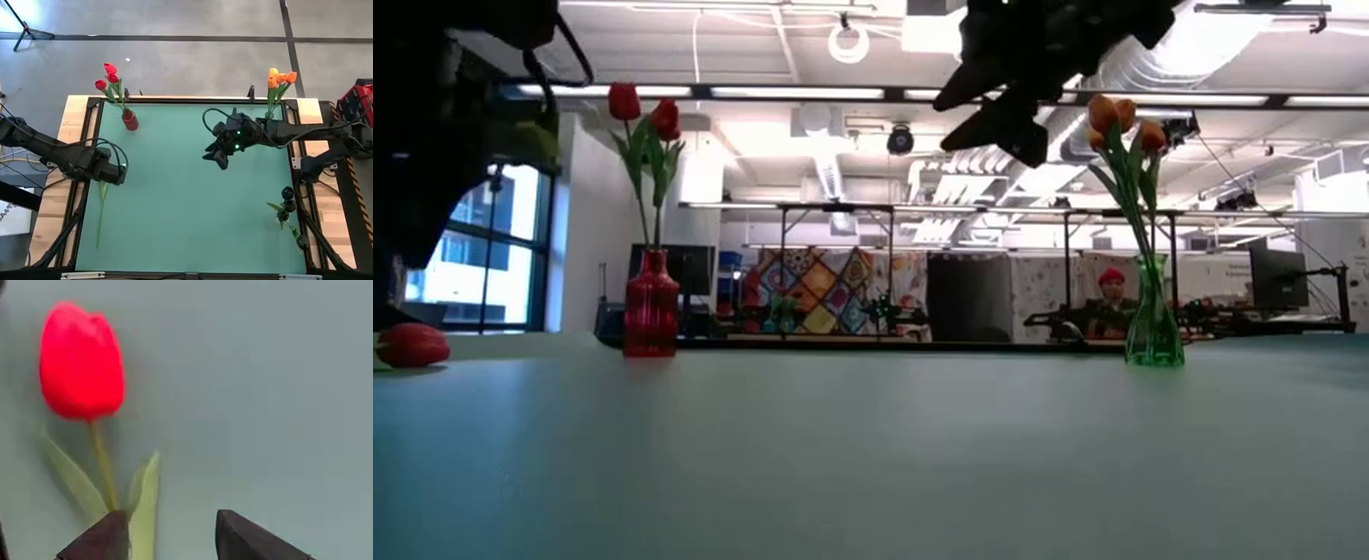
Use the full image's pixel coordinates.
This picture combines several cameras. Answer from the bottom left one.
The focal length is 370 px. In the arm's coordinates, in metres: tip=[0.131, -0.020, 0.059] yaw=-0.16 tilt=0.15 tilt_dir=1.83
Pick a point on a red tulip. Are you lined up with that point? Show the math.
Red tulip: pixel (79, 364)
Where the gripper would land: (173, 474)
Offset right in the picture ≈ -0.036 m
Offset up in the picture ≈ 0.050 m
Picture right, in the arm's axes = (cos(yaw), sin(yaw)) = (cos(-0.16), sin(-0.16)) = (0.987, -0.159)
Picture up, in the arm's axes = (-sin(yaw), cos(yaw)) = (0.159, 0.987)
Move = offset right · picture right + offset up · picture up = -0.036 · (0.987, -0.159) + 0.050 · (0.159, 0.987) = (-0.028, 0.055) m
Goal = tip + move = (0.131, -0.020) + (-0.028, 0.055) = (0.103, 0.035) m
Distance to move = √((-0.028)² + 0.055²) = 0.062 m
Lined up (within 0.02 m)? 0.062 ≥ 0.02, so no
